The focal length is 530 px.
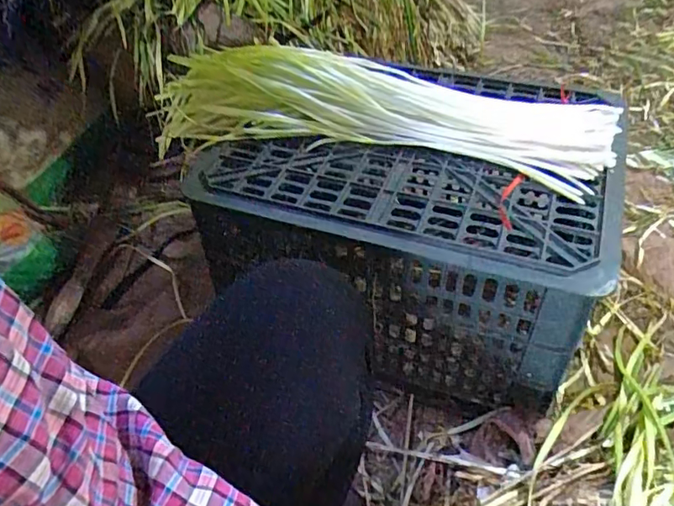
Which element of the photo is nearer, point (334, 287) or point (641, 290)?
point (334, 287)

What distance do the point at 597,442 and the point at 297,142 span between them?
52.9cm

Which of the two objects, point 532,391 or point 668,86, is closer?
point 532,391

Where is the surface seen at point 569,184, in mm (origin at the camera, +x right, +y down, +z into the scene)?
(258, -76, 587)

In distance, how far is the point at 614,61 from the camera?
134.1cm

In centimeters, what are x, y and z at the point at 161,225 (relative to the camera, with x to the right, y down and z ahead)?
(-33.8, -5.3, 102.1)

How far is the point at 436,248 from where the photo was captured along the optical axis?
0.546m

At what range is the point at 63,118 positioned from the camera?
0.960 metres

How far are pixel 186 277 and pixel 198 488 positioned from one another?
0.644 m

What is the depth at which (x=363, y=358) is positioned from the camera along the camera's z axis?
2.456 feet

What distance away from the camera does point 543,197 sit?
58.1 cm

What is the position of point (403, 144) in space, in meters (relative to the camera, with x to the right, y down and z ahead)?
(0.083, -0.135, 0.656)

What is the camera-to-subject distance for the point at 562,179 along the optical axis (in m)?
0.591

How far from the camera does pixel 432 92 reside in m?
0.629

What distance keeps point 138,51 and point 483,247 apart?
0.688m

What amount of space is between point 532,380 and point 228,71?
567 millimetres

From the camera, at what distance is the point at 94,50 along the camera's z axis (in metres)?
0.902

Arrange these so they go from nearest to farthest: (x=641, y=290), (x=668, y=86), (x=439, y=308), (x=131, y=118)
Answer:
(x=439, y=308)
(x=641, y=290)
(x=131, y=118)
(x=668, y=86)

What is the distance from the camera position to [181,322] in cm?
87.0

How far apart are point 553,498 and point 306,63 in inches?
23.49

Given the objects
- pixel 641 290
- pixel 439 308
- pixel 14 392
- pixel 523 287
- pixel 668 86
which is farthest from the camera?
pixel 668 86

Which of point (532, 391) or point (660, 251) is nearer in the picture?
point (532, 391)

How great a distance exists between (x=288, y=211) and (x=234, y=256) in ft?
0.492
